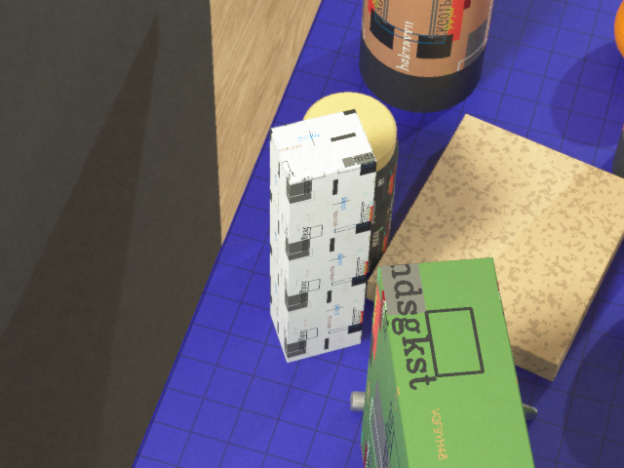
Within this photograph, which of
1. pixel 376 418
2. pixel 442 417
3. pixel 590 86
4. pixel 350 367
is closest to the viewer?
pixel 442 417

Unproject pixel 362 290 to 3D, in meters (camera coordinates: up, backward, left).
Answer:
(-0.034, -0.974, -0.030)

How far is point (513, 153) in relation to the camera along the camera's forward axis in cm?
108.8

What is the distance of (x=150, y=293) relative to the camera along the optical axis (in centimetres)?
165.4

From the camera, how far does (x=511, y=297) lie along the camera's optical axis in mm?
1025

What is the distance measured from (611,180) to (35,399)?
21.32 inches

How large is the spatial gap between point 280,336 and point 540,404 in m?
0.168

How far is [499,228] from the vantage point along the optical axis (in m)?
1.054

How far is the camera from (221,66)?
2343 mm

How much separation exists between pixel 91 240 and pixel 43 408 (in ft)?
0.489

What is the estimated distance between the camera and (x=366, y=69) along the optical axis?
3.720 feet

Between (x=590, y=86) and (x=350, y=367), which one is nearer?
(x=350, y=367)

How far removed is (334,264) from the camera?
940mm

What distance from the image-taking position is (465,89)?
1129mm

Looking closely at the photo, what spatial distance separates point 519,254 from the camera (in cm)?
104.3

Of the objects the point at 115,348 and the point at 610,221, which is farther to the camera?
the point at 115,348

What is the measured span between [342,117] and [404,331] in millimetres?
140

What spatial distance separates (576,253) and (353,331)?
6.13 inches

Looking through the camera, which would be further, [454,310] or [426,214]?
[426,214]

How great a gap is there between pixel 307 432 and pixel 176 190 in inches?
27.04

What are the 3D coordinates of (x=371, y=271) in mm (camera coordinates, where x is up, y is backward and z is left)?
(-25, -1061, -39)

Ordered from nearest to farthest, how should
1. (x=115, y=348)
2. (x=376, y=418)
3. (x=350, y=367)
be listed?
(x=376, y=418) → (x=350, y=367) → (x=115, y=348)

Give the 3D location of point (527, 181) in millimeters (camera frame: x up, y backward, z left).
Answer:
(35, -1075, -143)
